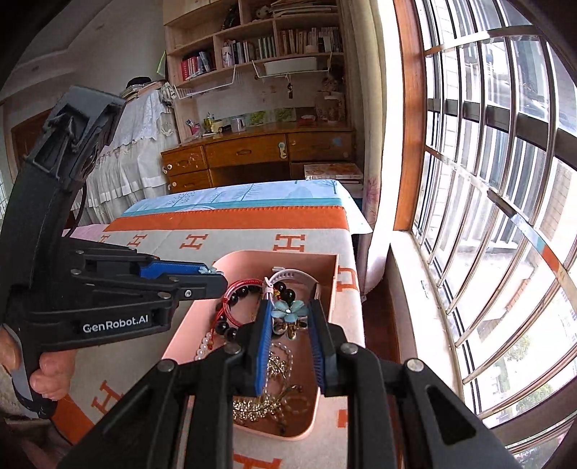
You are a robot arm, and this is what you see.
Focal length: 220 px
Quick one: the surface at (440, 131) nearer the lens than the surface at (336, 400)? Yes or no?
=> no
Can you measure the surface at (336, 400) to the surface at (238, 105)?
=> about 1793 mm
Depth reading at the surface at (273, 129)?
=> about 1072 mm
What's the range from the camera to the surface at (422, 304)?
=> about 607 mm
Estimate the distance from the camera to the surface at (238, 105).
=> about 1393 mm
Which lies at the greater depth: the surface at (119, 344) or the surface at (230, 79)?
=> the surface at (230, 79)
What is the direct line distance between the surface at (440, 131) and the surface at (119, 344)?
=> about 940 mm
